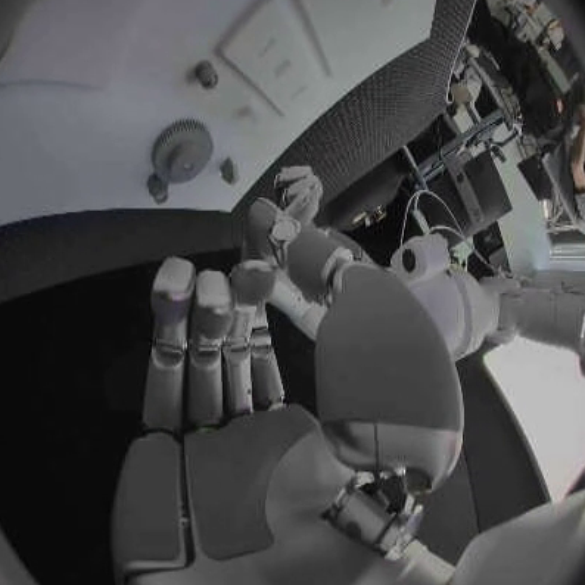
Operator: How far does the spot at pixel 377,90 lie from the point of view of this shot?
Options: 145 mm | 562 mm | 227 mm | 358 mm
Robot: 227 mm
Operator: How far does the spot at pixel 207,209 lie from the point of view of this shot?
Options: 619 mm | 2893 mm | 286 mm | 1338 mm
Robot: 286 mm
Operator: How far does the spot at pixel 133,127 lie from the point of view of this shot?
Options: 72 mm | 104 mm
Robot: 104 mm
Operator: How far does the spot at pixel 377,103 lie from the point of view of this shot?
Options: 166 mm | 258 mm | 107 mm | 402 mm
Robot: 258 mm
